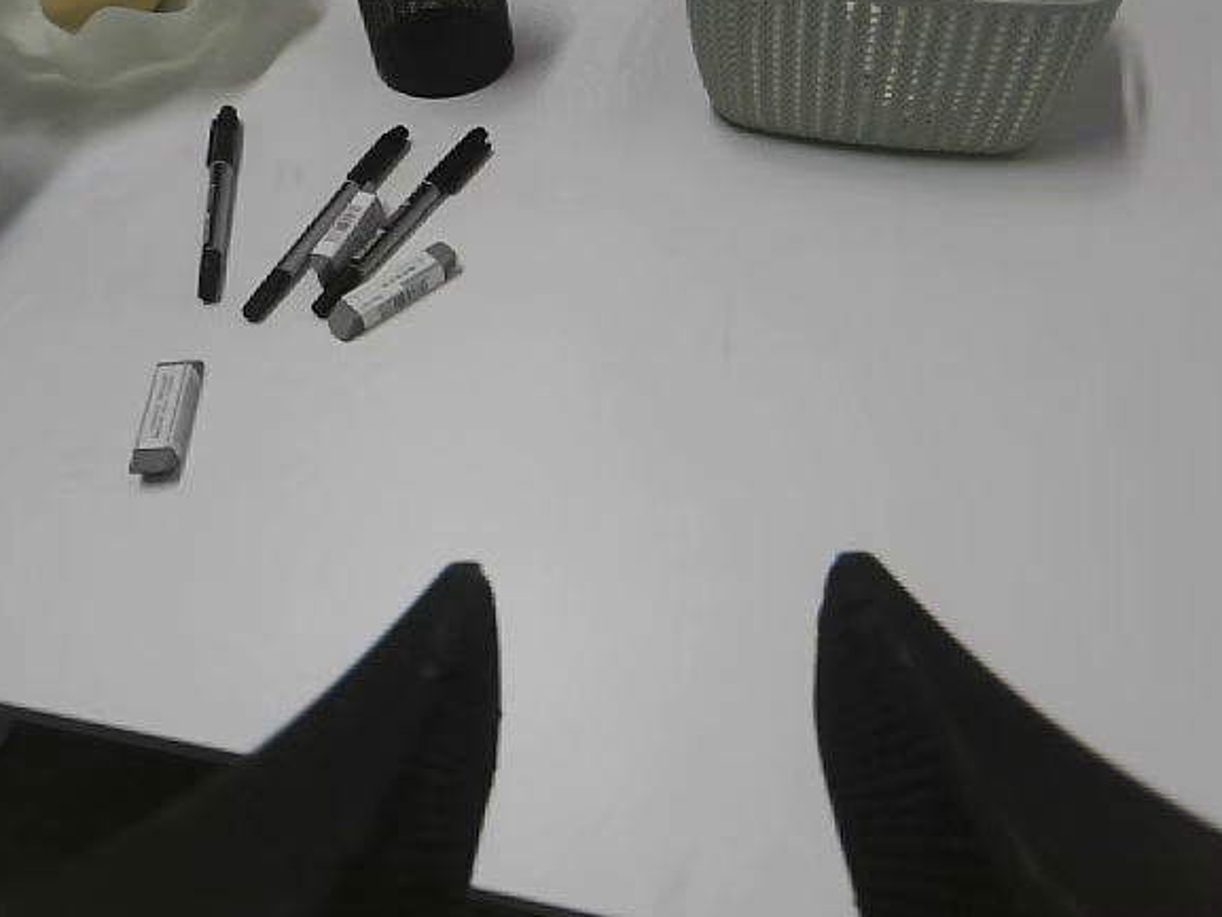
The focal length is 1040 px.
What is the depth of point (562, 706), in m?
0.34
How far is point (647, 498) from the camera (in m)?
0.38
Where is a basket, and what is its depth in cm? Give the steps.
Position in the image: (911, 51)
Edge pixels: (695, 54), (1089, 54)
Apparent size = 1089 − 695 = 394 px
Physical size ≈ 17.3 cm
Distance from the camera = focal length × physical size / apparent size = 1040 × 17.3 / 394 = 45.7 cm
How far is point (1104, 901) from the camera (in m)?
0.06
